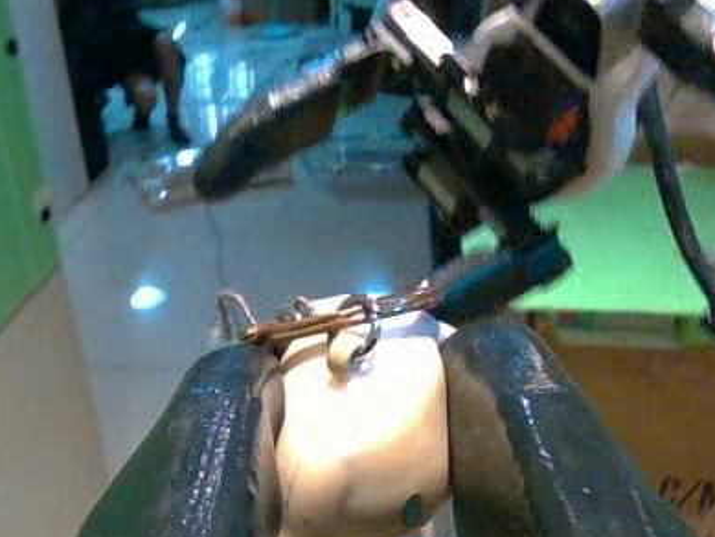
**Need depth of the cream figure charm at column 351, row 442 from the camera. In cm, please. Leave out the unit.**
8.8

**Estimate the camera's range to point column 438, row 394. In cm, please. Leave out the unit.**
9.3

**Given 5 cm, is point column 293, row 440 nearer the camera than that? (yes/no)**
No.

